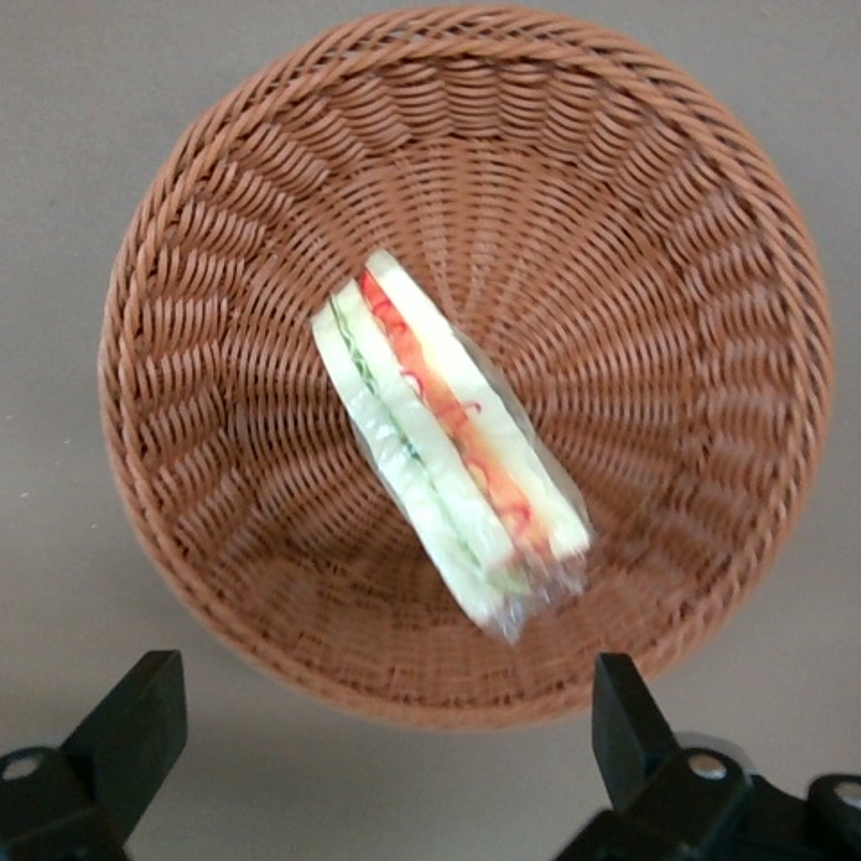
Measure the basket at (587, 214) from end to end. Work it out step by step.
Actual size ~ 29.0 cm
Opposite edges: (304, 687), (628, 39)
Apparent size = sqrt((628 - 304)**2 + (687 - 39)**2) = 724 px
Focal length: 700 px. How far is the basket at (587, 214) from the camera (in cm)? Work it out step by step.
Depth = focal length * actual size / apparent size = 700 * 29.0 / 724 = 28.0 cm
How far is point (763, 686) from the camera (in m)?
0.37
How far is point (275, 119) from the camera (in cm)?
25.8
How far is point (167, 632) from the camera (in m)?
0.36
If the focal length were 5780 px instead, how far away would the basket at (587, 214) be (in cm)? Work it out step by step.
Depth = focal length * actual size / apparent size = 5780 * 29.0 / 724 = 231.5 cm
